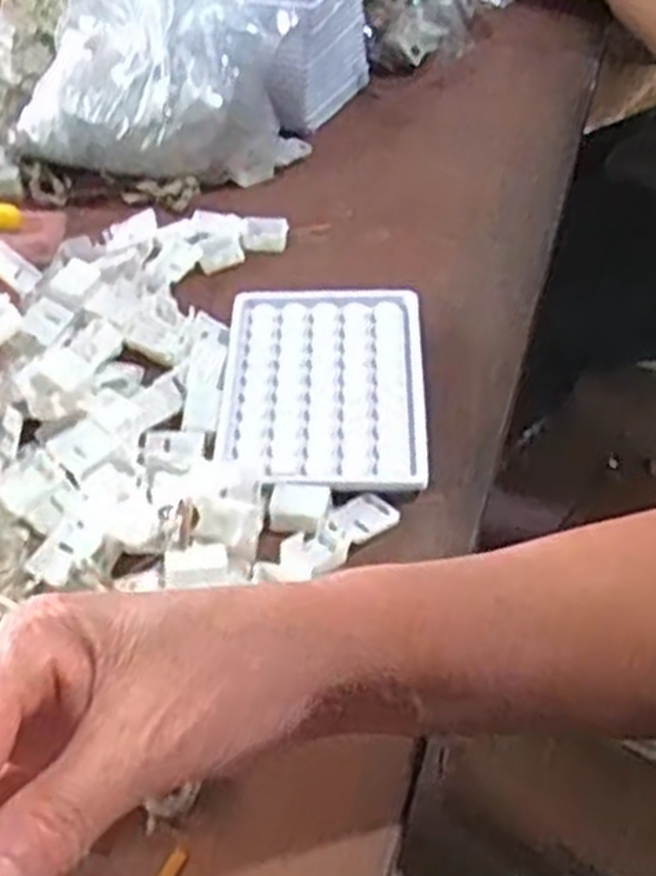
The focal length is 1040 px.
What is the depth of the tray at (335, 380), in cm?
49.5
